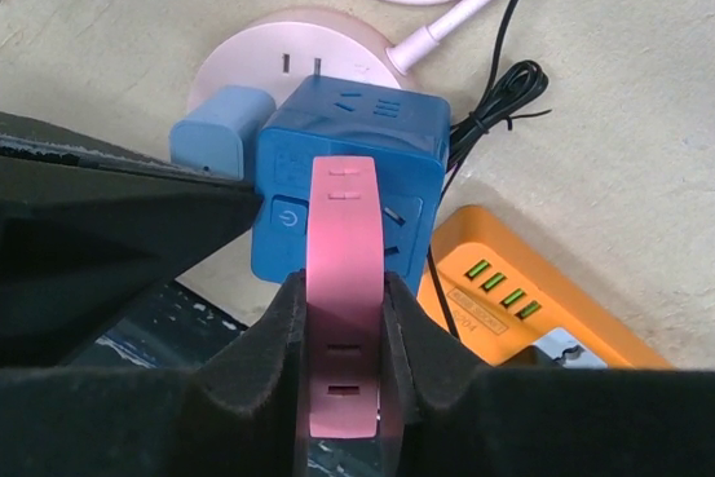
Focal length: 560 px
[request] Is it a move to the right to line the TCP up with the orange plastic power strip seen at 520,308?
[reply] Yep
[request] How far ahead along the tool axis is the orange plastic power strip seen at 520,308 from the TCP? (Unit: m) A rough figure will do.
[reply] 0.05
